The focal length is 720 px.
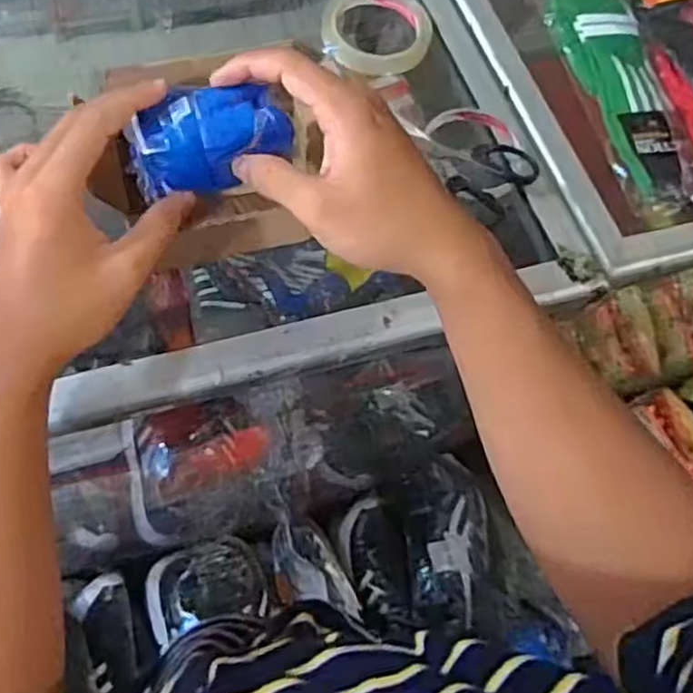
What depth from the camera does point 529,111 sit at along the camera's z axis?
0.631 m

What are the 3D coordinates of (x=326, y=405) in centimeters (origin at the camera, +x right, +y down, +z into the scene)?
(-4.1, 8.7, 126.2)

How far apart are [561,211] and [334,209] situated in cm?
29.0

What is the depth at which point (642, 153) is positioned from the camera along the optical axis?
0.621 m

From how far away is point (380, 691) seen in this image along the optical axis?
41.1 cm

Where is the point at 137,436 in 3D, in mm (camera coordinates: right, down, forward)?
(-351, 141, 1221)

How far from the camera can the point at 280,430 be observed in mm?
1259

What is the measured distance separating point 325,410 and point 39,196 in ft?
3.100

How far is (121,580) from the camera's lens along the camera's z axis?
3.708ft

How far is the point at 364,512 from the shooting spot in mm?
1256

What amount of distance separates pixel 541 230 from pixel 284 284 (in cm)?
20.5

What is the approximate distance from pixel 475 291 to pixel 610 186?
0.299m

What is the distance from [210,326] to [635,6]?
47.8cm

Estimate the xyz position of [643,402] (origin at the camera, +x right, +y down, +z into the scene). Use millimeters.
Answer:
(533, 83, 1439)

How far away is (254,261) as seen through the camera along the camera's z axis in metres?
0.585

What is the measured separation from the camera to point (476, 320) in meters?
0.393

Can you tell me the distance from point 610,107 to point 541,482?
378 millimetres

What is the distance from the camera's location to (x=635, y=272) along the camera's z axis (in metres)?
0.609
